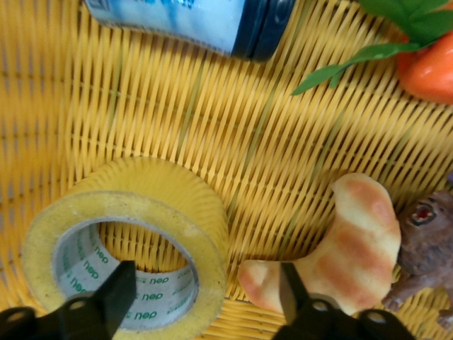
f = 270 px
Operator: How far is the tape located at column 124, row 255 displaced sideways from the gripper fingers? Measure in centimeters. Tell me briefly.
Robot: Just about 6.6 cm left.
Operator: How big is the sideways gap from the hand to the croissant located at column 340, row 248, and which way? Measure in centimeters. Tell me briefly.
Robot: Looks like 8.2 cm right.
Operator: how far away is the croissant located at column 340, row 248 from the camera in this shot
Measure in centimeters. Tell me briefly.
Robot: It's 17.2 cm away.
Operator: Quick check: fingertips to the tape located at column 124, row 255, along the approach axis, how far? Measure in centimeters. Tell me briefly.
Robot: That'd be 3.8 cm.
